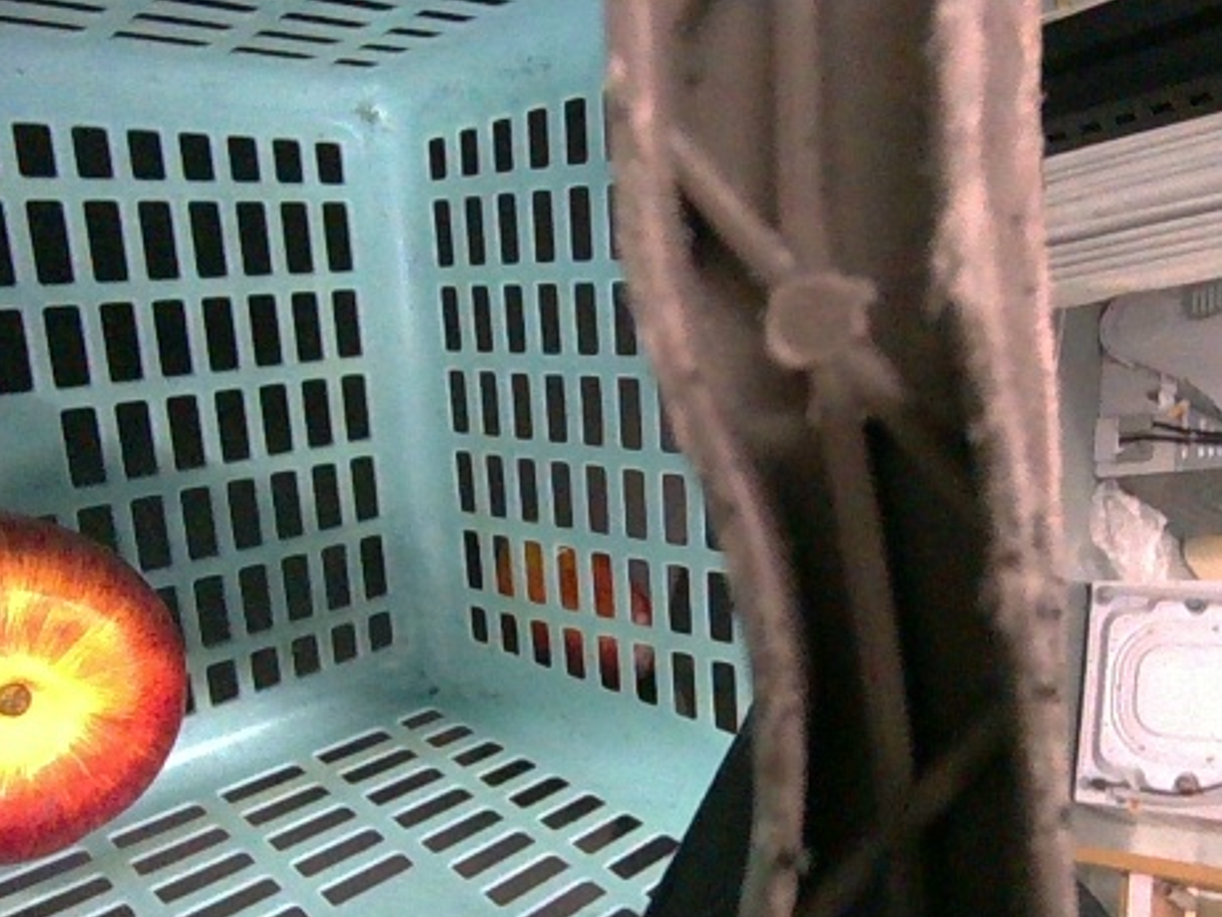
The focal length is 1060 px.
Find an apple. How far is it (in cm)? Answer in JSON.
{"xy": [38, 679], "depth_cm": 22.1}
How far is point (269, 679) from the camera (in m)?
0.324
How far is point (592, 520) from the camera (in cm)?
30.8
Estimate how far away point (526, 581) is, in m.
0.333
